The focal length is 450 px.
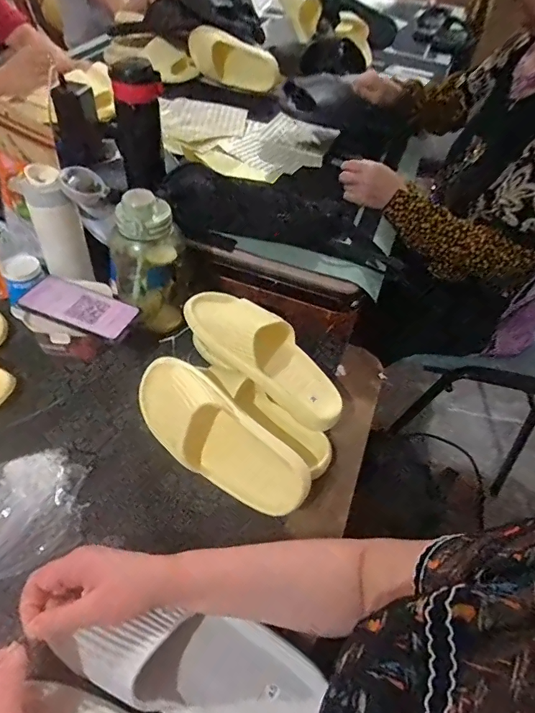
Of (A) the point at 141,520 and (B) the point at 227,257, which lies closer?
(A) the point at 141,520

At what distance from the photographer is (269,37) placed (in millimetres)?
1305

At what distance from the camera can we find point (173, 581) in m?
0.41

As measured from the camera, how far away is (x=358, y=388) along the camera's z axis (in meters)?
0.68

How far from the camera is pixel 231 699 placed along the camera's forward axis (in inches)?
15.95

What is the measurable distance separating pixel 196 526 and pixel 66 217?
1.513 ft

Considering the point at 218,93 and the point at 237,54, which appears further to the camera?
the point at 218,93

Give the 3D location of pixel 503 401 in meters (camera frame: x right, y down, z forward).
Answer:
(0.800, 0.152, 1.520)

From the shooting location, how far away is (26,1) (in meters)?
1.76

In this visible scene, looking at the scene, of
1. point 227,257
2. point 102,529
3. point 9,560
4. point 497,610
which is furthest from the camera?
point 227,257

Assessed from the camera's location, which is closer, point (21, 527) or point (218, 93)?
point (21, 527)

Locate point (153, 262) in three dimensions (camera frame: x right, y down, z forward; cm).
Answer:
(-16.1, -13.2, 63.3)

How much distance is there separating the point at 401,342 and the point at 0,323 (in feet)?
2.52

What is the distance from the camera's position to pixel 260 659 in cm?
42.7

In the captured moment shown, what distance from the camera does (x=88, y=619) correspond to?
14.90 inches

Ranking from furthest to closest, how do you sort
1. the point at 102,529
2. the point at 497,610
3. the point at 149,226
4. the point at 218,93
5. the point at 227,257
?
1. the point at 218,93
2. the point at 227,257
3. the point at 149,226
4. the point at 102,529
5. the point at 497,610

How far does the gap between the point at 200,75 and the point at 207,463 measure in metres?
1.07

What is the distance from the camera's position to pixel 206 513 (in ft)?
1.79

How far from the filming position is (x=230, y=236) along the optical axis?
74.3 cm

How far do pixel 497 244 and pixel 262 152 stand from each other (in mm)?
545

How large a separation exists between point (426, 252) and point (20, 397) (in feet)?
2.32

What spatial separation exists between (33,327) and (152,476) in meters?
0.28

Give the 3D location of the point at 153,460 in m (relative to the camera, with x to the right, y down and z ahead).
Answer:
(-0.143, 0.131, 0.564)
